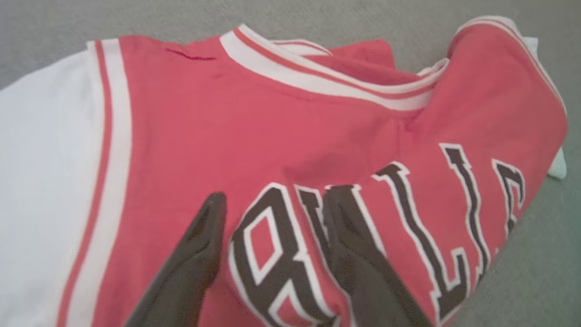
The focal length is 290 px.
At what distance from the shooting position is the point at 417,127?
16.5 centimetres

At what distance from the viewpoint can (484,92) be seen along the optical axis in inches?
6.46

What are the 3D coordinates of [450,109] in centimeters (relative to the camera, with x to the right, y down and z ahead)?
(8.7, -3.0, 16.3)

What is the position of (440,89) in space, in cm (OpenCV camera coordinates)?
(8.5, -4.2, 16.9)

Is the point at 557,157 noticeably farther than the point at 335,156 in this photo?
Yes

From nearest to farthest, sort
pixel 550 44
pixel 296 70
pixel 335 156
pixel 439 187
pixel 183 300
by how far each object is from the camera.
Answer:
pixel 183 300, pixel 439 187, pixel 335 156, pixel 296 70, pixel 550 44

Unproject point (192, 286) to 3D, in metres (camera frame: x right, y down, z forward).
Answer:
(-0.024, 0.031, 0.069)

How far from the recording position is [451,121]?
15.6 cm

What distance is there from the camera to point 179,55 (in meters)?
0.178

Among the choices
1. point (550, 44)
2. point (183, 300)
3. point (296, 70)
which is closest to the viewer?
point (183, 300)

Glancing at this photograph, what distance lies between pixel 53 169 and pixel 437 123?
20.0 cm

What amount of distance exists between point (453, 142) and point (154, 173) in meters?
0.141

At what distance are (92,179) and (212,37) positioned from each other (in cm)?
11.4

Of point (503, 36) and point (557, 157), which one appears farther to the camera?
point (557, 157)

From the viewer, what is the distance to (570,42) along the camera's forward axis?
318 millimetres

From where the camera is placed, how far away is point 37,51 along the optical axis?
0.162 meters

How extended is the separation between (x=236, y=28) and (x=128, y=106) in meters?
0.093

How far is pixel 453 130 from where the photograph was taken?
13.4 cm

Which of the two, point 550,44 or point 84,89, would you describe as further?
point 550,44

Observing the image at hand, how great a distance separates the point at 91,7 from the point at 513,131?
0.854ft

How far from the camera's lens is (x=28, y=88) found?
0.491 ft

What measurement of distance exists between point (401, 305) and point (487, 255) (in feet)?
0.245

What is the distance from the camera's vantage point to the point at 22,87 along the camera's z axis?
149mm
